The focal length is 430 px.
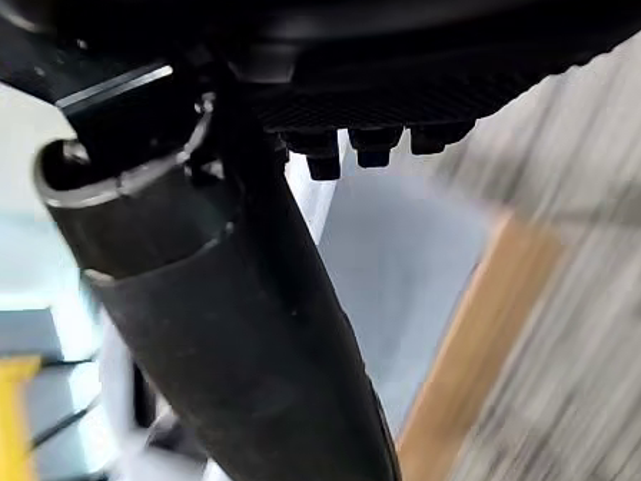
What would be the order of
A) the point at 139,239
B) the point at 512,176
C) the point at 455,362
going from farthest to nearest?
the point at 512,176, the point at 455,362, the point at 139,239

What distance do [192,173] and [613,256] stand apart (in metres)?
0.703

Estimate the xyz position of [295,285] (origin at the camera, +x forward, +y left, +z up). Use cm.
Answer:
(6.3, 0.4, -0.6)

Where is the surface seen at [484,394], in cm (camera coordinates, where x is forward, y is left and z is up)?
(63.7, -25.1, -23.5)

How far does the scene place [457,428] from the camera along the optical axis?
0.627 metres

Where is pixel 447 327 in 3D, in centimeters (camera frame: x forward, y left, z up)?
(49.4, -14.8, -10.0)

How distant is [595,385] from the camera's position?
1.952 feet

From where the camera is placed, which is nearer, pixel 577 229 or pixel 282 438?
pixel 282 438

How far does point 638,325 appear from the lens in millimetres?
567

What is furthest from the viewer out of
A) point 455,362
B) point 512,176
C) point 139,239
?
point 512,176

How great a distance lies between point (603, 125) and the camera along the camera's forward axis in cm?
64.9

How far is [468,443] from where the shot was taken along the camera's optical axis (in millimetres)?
681

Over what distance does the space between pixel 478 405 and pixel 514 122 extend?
19.19 inches

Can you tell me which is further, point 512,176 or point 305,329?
point 512,176

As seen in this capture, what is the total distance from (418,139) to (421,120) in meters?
0.036

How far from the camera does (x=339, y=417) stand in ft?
0.233

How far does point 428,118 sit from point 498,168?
0.774 m

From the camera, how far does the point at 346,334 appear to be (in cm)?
7.3

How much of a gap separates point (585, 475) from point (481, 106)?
725mm

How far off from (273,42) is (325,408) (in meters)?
0.054

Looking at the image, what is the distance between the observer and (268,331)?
6.1cm

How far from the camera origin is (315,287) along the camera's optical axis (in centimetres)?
6.6

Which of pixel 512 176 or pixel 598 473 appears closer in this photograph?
pixel 598 473
